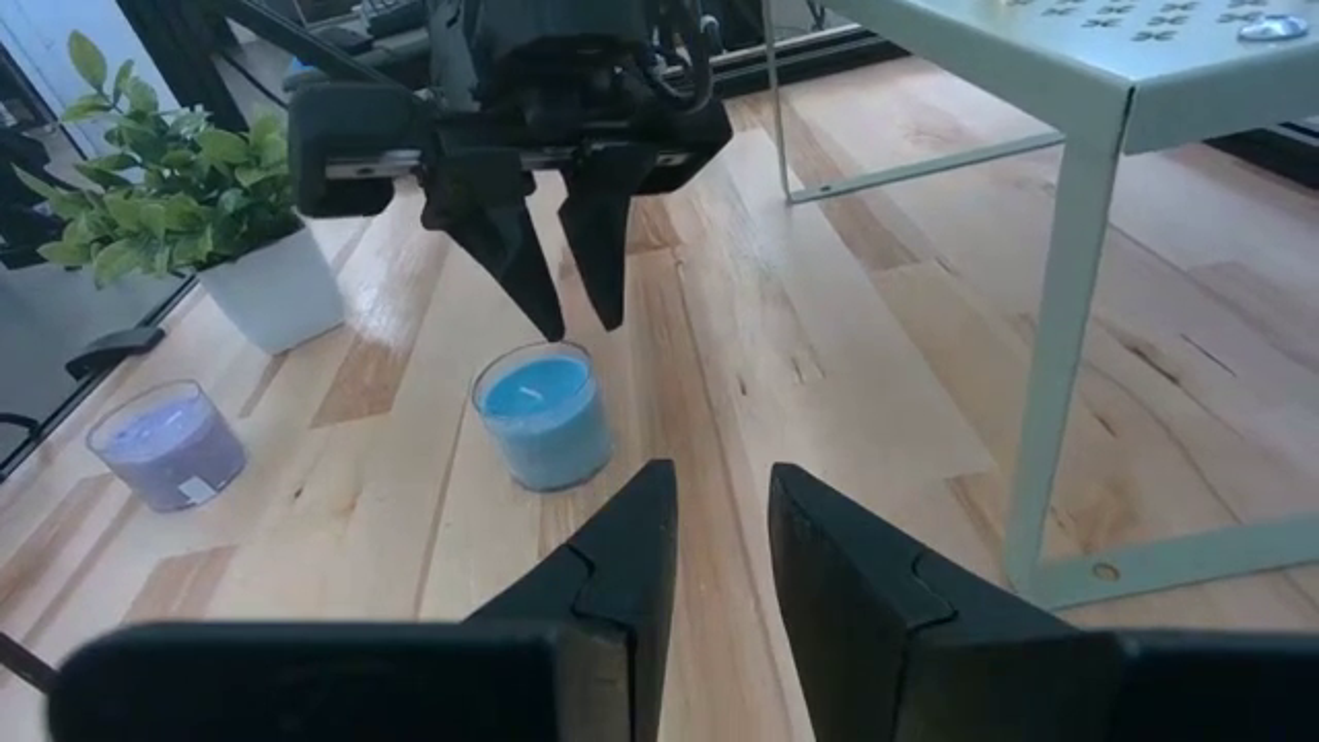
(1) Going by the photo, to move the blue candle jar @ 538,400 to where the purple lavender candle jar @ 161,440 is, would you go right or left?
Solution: left
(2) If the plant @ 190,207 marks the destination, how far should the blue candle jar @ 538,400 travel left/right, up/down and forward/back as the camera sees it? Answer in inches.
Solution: 7.6 to the left, then 3.8 up, then 2.6 forward
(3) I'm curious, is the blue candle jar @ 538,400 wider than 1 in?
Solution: Yes.
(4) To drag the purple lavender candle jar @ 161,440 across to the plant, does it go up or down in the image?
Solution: up
